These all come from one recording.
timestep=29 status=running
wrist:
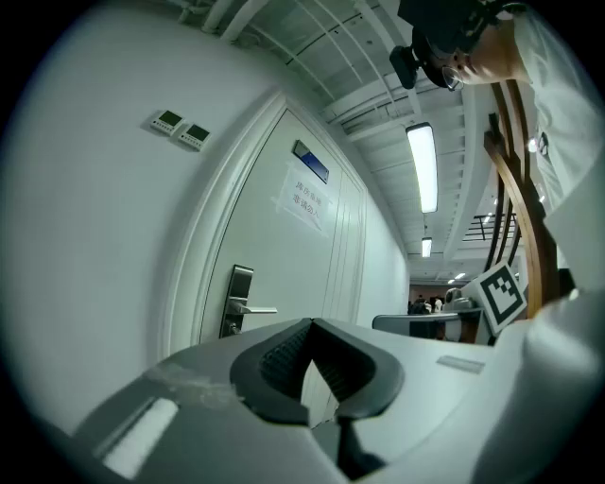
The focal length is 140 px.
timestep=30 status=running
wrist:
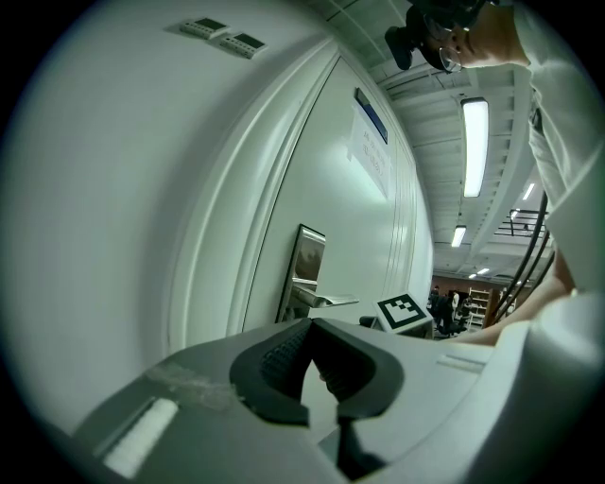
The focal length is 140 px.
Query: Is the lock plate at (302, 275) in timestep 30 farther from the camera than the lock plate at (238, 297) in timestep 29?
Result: No.
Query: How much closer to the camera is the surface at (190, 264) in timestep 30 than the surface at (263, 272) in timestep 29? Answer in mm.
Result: 373
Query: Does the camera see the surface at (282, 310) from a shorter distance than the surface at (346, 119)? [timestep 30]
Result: Yes.
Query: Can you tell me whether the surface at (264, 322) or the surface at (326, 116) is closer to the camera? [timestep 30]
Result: surface at (264, 322)
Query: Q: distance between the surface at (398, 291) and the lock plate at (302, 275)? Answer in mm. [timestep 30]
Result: 739
